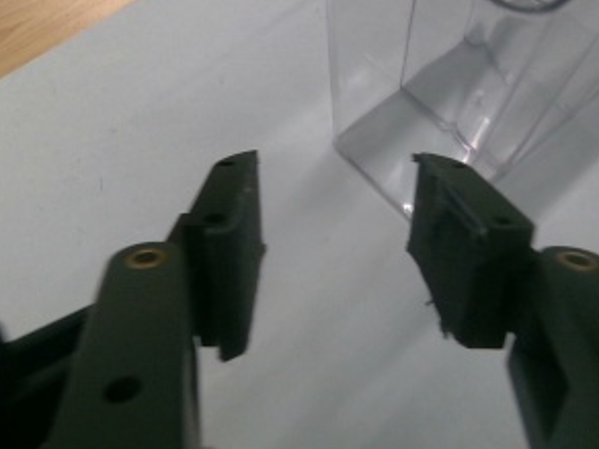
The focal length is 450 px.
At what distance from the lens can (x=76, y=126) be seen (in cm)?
20.6

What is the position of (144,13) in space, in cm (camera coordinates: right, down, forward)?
(-8.0, -11.0, 23.4)

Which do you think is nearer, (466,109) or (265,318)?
(265,318)

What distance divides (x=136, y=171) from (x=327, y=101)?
8.8 centimetres

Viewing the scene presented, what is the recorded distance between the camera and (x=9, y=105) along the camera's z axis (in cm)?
21.5

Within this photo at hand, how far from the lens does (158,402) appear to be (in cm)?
5.3

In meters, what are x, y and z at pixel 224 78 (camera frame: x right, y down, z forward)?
(-0.035, -0.068, 0.210)

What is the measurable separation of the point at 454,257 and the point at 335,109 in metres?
0.12

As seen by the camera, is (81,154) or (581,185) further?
(81,154)

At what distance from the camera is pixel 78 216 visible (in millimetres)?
186

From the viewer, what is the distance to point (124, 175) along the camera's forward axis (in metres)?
0.19

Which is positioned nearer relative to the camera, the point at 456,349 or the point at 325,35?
the point at 456,349

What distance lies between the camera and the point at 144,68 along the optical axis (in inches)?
8.55

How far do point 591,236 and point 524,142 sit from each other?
0.149ft

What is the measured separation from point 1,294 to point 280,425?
12.0cm

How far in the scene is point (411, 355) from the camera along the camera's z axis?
0.494 ft

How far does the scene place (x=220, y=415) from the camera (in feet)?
0.49
